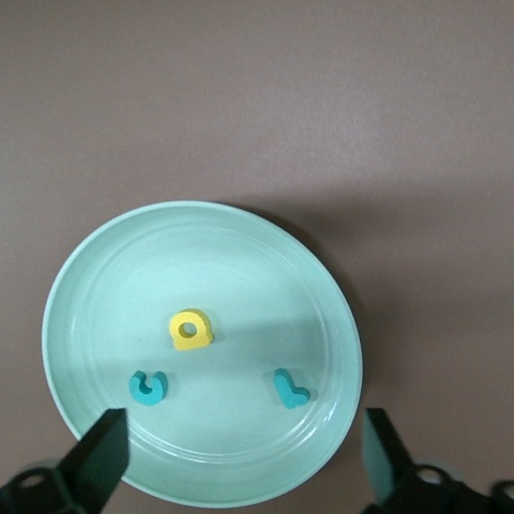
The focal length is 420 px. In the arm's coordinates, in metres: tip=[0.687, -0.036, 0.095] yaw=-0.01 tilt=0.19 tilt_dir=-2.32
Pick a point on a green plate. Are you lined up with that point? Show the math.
Green plate: at (89, 273)
Going straight down, the gripper lands at: (276, 326)
Offset right in the image ≈ -0.114 m
Offset up in the image ≈ 0.035 m
Image right, in the arm's axes = (cos(yaw), sin(yaw)) = (cos(-0.01), sin(-0.01)) = (1.000, -0.010)
Image up, in the arm's axes = (-sin(yaw), cos(yaw)) = (0.010, 1.000)
Move = offset right * image right + offset up * image up = -0.114 * (1.000, -0.010) + 0.035 * (0.010, 1.000) = (-0.114, 0.036) m
Target = tip + move = (0.687, -0.036) + (-0.114, 0.036) = (0.573, 0.000) m
Distance to move = sqrt((-0.114)^2 + 0.036^2) = 0.120 m
Lined up (within 0.02 m)? 0.120 >= 0.02, so no
